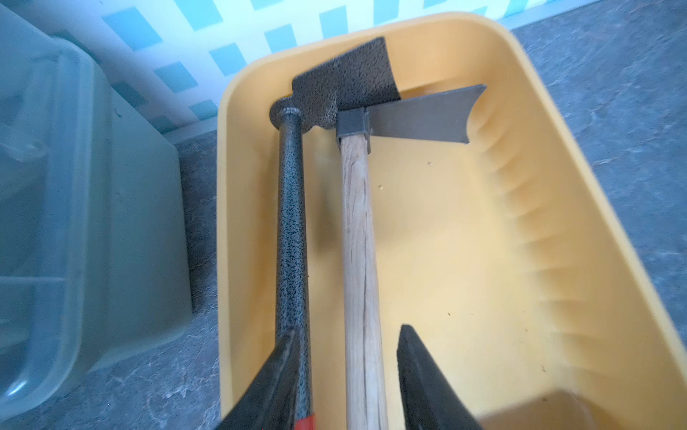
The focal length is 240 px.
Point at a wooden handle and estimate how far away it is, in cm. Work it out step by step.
Pixel: (358, 223)
Edges: (343, 282), (377, 281)
Span in the image = √((377 - 343)² + (282 - 281)²) = 34 px
Physical span ≈ 2.4 cm
Depth = focal length · physical span / span in the image = 240 · 2.4 / 34 = 16.9 cm
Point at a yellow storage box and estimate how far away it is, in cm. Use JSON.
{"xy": [539, 208], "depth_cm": 19.7}
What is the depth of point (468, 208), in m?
0.226
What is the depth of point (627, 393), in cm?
15.2
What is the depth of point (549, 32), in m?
0.287
